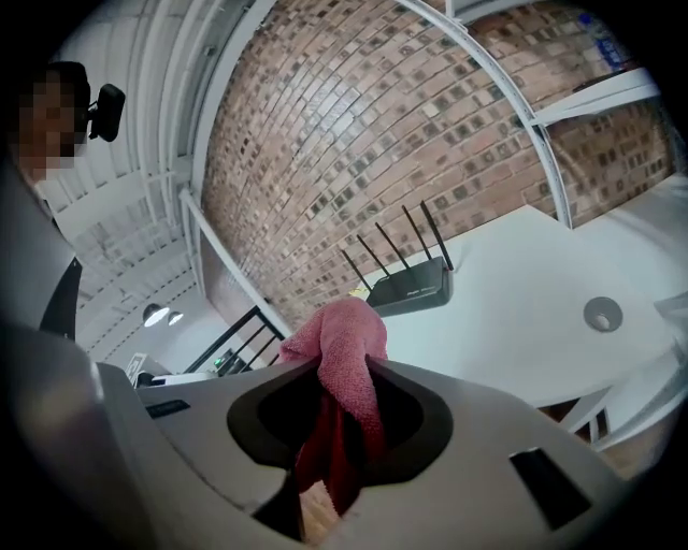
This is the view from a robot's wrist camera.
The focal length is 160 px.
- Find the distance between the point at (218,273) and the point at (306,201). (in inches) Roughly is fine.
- 108 in
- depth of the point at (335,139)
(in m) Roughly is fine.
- 0.58 m
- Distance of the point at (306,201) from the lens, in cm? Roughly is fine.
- 83 cm
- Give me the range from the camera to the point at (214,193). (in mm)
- 1250 mm
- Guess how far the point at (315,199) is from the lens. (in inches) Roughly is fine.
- 32 in
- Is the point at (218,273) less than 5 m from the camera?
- Yep
